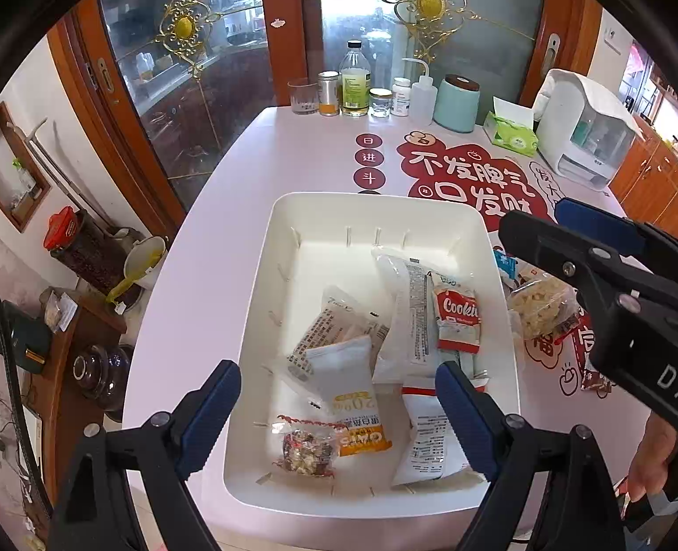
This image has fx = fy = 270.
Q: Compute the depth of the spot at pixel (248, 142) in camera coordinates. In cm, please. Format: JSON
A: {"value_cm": 53.2}
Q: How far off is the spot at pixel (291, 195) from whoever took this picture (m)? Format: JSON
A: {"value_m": 0.300}
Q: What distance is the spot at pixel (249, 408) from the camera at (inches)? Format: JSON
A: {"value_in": 8.2}
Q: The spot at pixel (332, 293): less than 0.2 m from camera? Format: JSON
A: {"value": false}
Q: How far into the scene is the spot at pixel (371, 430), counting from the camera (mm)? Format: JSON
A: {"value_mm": 211}
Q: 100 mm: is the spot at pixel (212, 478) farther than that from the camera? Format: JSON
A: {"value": true}
